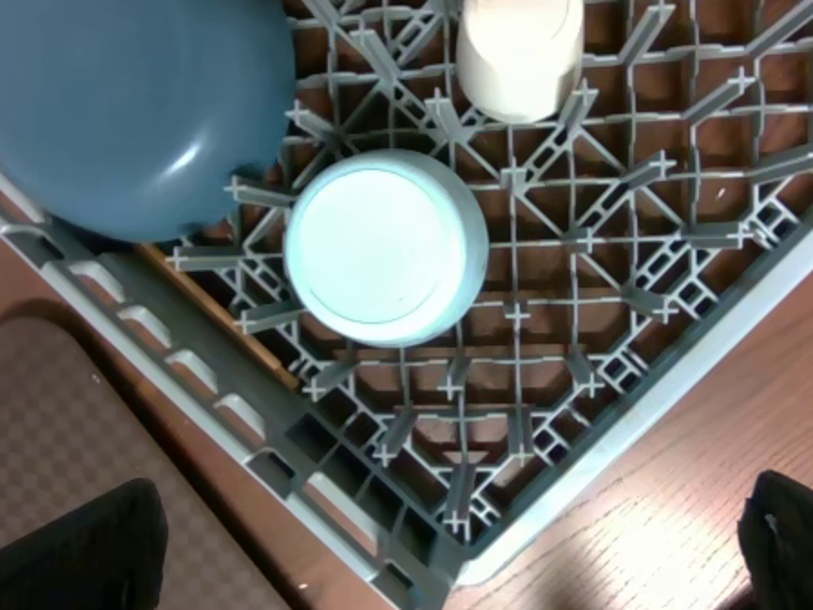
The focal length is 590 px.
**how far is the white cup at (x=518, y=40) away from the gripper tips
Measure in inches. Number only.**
10.0

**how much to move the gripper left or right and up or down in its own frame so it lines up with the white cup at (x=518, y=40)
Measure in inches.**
1.4 to the right; 2.9 up

